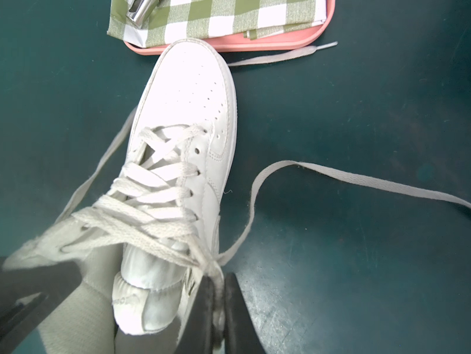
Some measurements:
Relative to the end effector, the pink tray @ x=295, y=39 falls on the right.
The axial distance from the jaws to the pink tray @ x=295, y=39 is 14.9 centimeters.
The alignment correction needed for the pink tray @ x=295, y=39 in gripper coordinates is 7.3 centimeters right and 10.9 centimeters up.
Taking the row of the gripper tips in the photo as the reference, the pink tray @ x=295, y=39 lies above it.
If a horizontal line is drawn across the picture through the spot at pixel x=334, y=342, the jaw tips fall above it.
